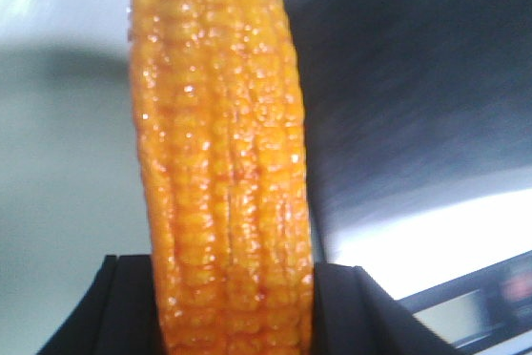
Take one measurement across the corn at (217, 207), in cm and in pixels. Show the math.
Real size ≈ 3.3 cm
Edges: (148, 213), (307, 201)
Size in the image = √((307 − 148)² + (213 − 201)²) = 159 px
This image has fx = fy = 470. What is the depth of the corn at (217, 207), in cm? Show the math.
Distance = focal length × real size ÷ size in the image = 470 × 3.3 ÷ 159 = 9.8 cm
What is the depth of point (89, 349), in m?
0.08
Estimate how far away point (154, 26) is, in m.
0.09
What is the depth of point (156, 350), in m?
0.09
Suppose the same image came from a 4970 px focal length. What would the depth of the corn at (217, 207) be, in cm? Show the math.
Distance = focal length × real size ÷ size in the image = 4970 × 3.3 ÷ 159 = 103.2 cm
